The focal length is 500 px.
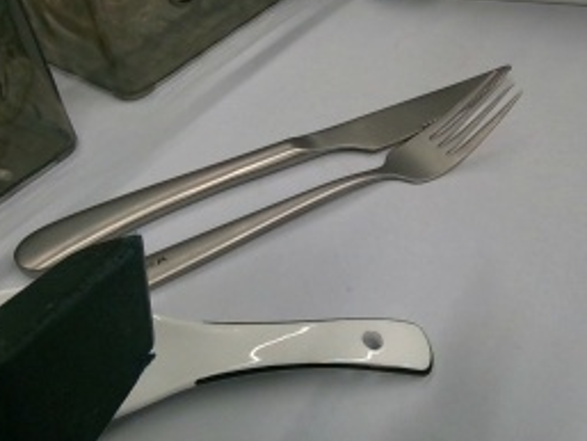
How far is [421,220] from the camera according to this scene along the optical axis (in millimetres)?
186

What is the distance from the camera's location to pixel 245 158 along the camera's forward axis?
0.203m

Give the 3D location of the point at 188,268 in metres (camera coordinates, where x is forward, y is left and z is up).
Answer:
(0.173, 0.035, -0.016)

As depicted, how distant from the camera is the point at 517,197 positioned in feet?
0.634

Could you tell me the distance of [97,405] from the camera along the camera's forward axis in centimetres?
7.7

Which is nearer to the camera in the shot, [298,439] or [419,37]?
[298,439]

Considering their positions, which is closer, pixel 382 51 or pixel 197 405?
pixel 197 405

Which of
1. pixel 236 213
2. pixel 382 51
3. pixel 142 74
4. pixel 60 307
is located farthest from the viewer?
pixel 382 51

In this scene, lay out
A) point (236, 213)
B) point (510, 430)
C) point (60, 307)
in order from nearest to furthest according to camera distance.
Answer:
1. point (60, 307)
2. point (510, 430)
3. point (236, 213)

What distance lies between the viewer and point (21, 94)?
18.6 cm

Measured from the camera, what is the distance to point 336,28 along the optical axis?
281mm

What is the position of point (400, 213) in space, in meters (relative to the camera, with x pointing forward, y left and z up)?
(0.188, -0.042, 0.003)

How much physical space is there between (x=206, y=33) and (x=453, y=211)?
154 mm

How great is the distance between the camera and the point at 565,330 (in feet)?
0.506

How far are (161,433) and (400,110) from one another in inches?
6.42

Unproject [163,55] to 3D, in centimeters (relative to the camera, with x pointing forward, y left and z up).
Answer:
(23.6, 6.0, 7.7)

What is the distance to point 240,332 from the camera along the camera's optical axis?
157 mm

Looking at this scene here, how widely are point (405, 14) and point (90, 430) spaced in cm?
28.3

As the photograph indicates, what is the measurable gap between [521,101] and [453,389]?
15.7cm

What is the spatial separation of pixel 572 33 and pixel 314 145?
0.190 meters

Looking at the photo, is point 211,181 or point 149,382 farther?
point 211,181

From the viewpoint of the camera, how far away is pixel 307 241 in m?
0.181

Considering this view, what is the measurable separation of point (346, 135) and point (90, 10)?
0.375 feet
